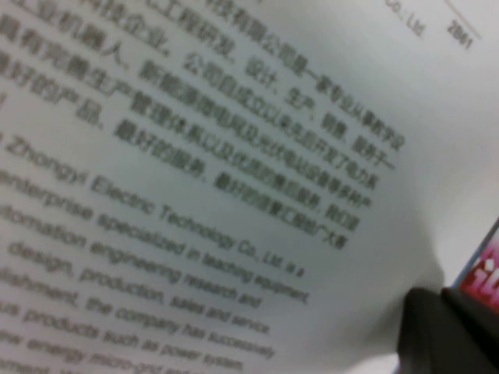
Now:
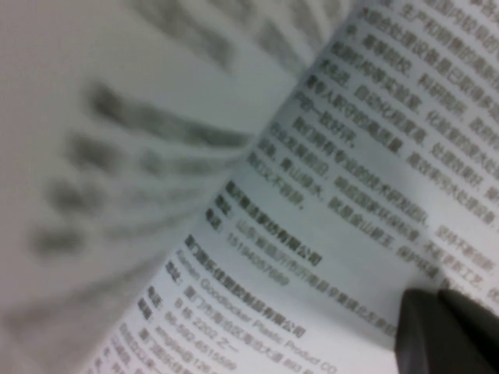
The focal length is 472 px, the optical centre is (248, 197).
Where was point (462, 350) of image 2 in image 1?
on the gripper
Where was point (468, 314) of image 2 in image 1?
on the gripper
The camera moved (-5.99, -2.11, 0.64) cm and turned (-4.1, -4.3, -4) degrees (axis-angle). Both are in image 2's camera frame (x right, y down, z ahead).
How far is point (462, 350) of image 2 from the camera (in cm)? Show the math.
Match in image 1: it moves with the camera, so can't triangulate
Depth ~ 8.5 cm
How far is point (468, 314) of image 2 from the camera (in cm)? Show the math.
Match in image 1: it moves with the camera, so can't triangulate
Depth ~ 9.9 cm
